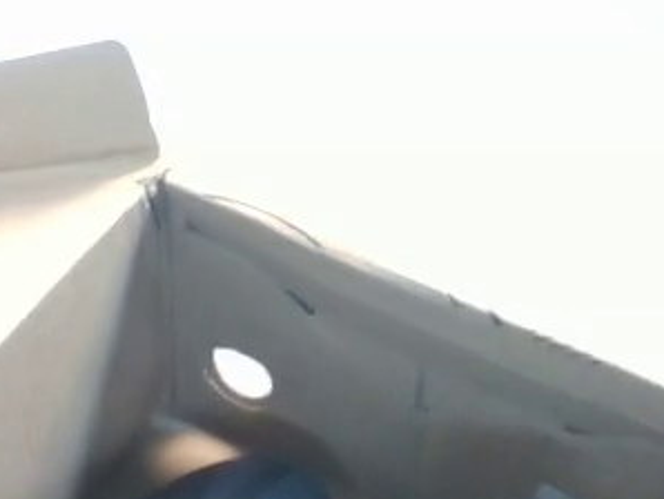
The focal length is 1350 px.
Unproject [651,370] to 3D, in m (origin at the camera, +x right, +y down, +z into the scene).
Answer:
(0.091, 0.035, 0.392)

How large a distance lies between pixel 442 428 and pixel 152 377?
11.1 centimetres

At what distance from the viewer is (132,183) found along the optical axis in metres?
0.426

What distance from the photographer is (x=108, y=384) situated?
0.458 meters

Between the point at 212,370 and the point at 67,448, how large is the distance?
2.28 inches

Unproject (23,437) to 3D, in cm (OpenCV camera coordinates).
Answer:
(-9.8, 6.0, 42.5)

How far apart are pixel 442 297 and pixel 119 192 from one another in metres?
0.108

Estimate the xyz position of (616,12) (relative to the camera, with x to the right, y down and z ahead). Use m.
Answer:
(0.152, -0.127, 0.735)

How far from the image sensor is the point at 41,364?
0.417 m

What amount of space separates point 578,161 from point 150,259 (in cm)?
27.6

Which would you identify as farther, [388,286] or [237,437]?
[237,437]

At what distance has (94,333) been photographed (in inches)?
17.19

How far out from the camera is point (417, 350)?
41.8 cm

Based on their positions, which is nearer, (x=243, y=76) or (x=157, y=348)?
(x=157, y=348)

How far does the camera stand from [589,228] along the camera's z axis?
0.619 metres

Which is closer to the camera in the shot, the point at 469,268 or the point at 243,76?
the point at 469,268

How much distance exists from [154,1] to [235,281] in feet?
1.061

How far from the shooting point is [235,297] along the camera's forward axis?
44.3cm

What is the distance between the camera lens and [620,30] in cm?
72.4

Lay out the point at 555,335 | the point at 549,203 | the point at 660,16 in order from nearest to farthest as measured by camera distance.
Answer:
1. the point at 555,335
2. the point at 549,203
3. the point at 660,16

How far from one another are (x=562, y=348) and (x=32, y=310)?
15.6 centimetres

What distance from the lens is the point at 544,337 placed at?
0.392 m

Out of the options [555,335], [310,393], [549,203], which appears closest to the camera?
[555,335]
